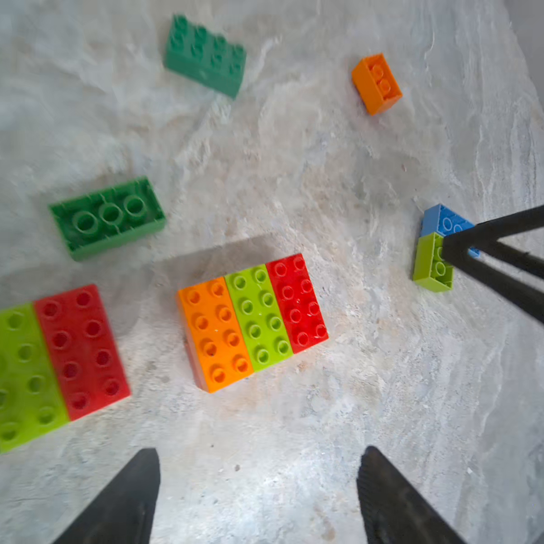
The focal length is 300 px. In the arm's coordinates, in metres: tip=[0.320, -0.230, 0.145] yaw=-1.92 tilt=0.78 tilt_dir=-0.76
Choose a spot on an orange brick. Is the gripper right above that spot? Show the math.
Orange brick: at (376, 82)
Spot straight below the gripper: (191, 403)
Gap right in the picture ≈ 0.171 m
Gap up in the picture ≈ 0.290 m
Picture right, in the arm's axes = (cos(yaw), sin(yaw)) = (cos(-1.92), sin(-1.92)) = (-0.342, -0.940)
Picture up, in the arm's axes = (-sin(yaw), cos(yaw)) = (0.940, -0.342)
Move = gap right × picture right + gap up × picture up = 0.171 × (-0.342, -0.940) + 0.290 × (0.940, -0.342) = (0.214, -0.260) m
New position = tip + move = (0.320, -0.230) + (0.214, -0.260) = (0.534, -0.490) m
Length of the move = √(0.214² + (-0.260)²) = 0.337 m
Lined up (within 0.02 m)? 0.337 ≥ 0.02, so no
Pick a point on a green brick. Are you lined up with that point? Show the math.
Green brick: at (107, 216)
Spot straight below the gripper: (191, 403)
Gap right in the picture ≈ -0.063 m
Gap up in the picture ≈ 0.114 m
Picture right, in the arm's axes = (cos(yaw), sin(yaw)) = (cos(-1.92), sin(-1.92)) = (-0.342, -0.940)
Picture up, in the arm's axes = (-sin(yaw), cos(yaw)) = (0.940, -0.342)
Move = gap right × picture right + gap up × picture up = -0.063 × (-0.342, -0.940) + 0.114 × (0.940, -0.342) = (0.129, 0.020) m
New position = tip + move = (0.320, -0.230) + (0.129, 0.020) = (0.449, -0.210) m
Length of the move = √(0.129² + 0.020²) = 0.131 m
Lined up (within 0.02 m)? 0.131 ≥ 0.02, so no
